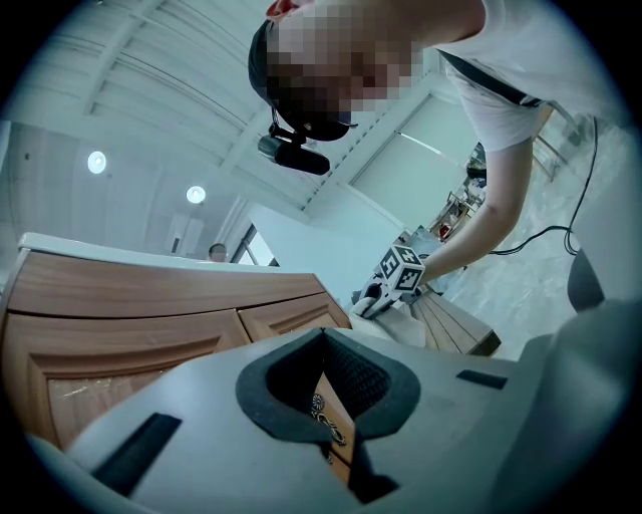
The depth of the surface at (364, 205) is two hundred eighty-five centimetres.
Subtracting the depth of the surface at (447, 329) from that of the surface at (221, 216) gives three hundred seventy centimetres.
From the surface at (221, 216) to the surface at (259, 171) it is three hundred twenty-four centimetres.
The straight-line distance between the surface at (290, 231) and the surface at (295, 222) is twenty-five centimetres.
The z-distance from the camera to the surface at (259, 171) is two hundred fifteen centimetres.
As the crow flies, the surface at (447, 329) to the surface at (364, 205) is two hundred fifty-eight centimetres.
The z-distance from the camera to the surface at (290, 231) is three hundred sixty-one centimetres.
